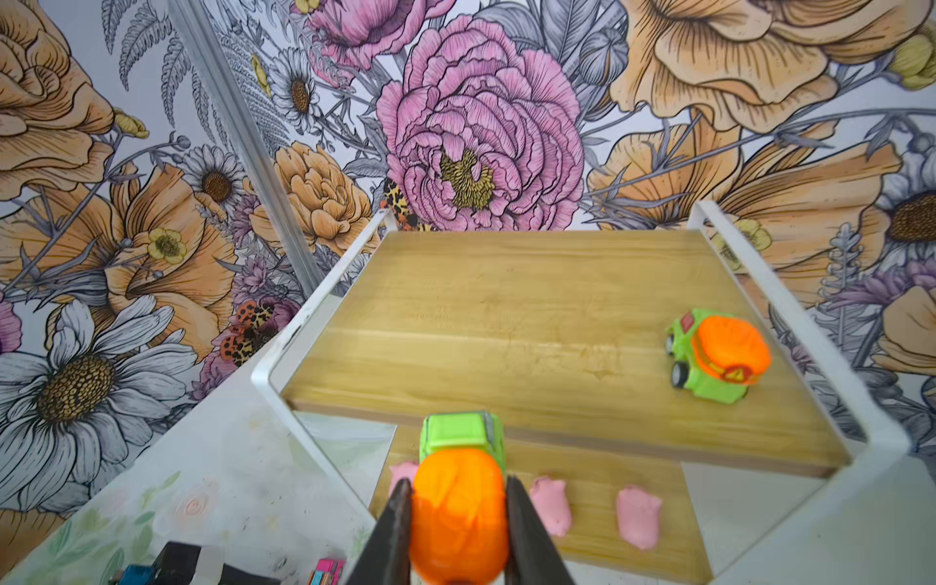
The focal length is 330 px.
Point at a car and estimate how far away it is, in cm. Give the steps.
Pixel: (719, 350)
Edges: (706, 398), (726, 314)
Size in pixels = √((726 - 706)² + (398 - 314)²) = 86 px
True size ≈ 3.9 cm
Depth = focal length × true size / size in pixels = 330 × 3.9 / 86 = 15.0 cm
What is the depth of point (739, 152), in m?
0.360
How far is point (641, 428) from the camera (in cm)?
16.2
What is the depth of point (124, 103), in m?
0.518
